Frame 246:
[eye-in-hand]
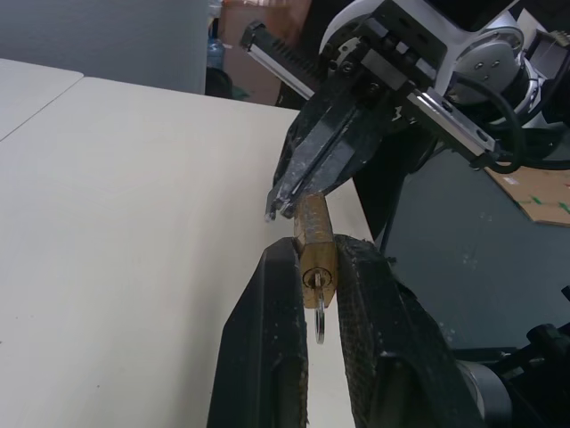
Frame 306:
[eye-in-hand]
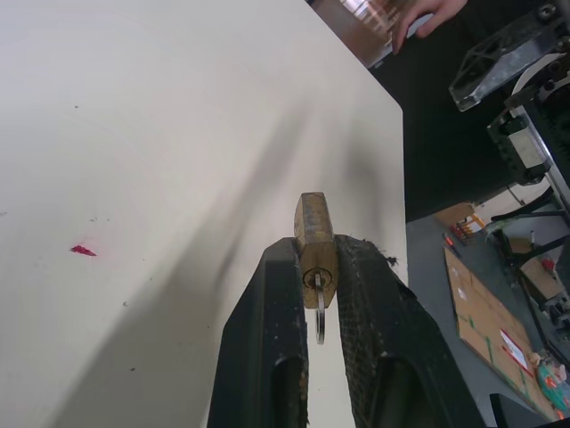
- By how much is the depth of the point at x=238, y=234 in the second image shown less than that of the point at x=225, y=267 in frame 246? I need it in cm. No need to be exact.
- 8cm
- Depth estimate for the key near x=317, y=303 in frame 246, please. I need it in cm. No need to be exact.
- ~10cm
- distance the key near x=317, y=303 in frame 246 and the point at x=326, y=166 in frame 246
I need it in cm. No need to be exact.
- ~5cm
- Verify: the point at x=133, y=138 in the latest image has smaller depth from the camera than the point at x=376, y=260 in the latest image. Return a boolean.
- false
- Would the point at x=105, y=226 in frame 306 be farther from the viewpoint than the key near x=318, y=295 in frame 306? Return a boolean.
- true
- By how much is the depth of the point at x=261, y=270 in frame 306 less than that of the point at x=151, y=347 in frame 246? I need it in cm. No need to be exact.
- 12cm
